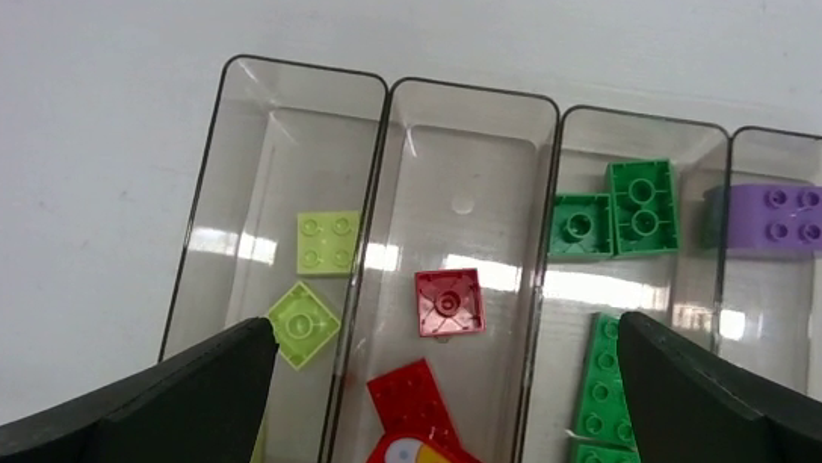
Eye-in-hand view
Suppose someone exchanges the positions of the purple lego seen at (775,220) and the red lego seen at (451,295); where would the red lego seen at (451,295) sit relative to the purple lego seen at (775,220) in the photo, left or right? Right.
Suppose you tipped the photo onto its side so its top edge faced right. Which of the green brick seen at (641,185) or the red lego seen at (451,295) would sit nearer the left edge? The red lego.
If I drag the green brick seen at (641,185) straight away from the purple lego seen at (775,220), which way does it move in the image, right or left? Left.
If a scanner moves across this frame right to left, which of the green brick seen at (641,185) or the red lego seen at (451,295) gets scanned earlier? The green brick.
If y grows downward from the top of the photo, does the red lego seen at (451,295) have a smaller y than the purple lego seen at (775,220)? No.
